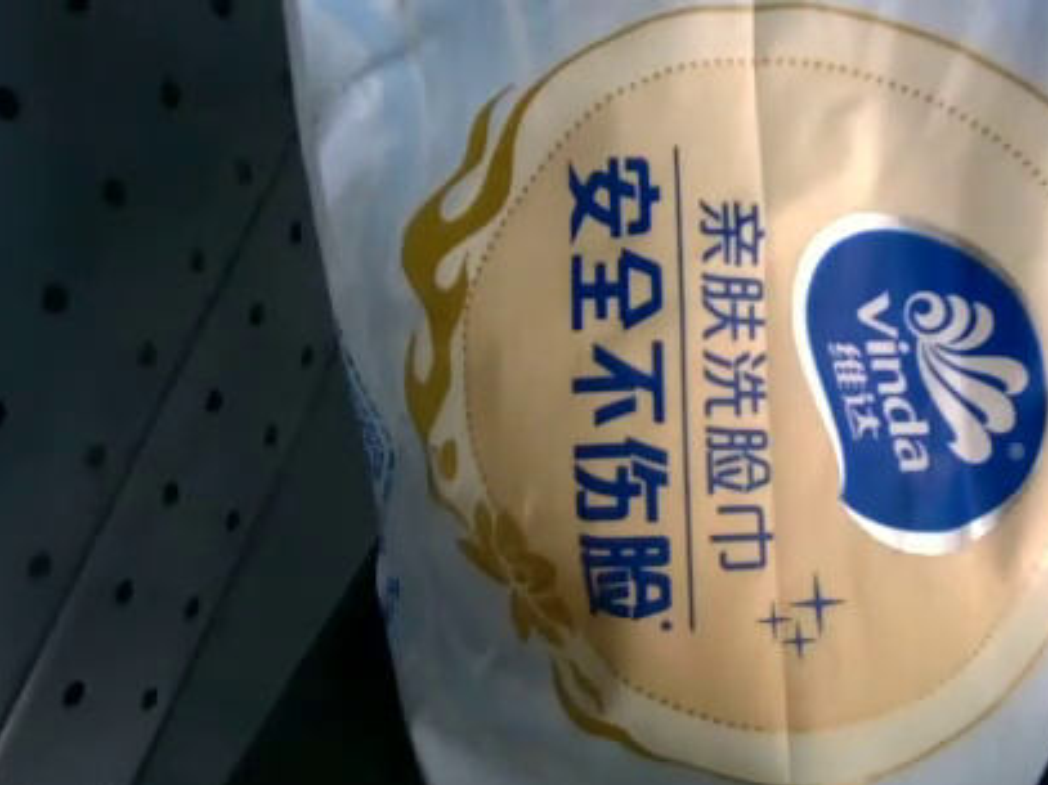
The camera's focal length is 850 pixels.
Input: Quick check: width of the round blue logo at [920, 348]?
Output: 0.019 meters
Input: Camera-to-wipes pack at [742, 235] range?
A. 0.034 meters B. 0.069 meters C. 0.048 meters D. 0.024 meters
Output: B
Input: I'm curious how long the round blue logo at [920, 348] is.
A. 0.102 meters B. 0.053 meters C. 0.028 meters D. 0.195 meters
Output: C
